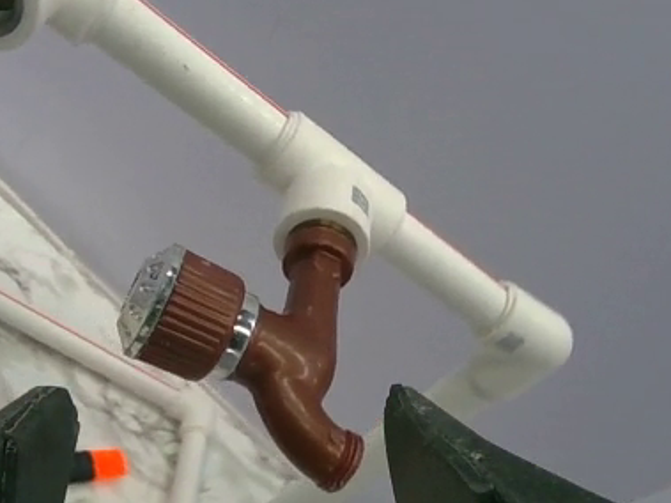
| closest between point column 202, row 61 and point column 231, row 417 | point column 202, row 61 |
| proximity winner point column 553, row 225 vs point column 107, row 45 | point column 107, row 45 |
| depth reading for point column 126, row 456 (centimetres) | 60 |
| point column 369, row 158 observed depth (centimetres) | 62 |
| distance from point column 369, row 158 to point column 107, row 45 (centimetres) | 38 |
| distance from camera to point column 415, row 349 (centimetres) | 68 |
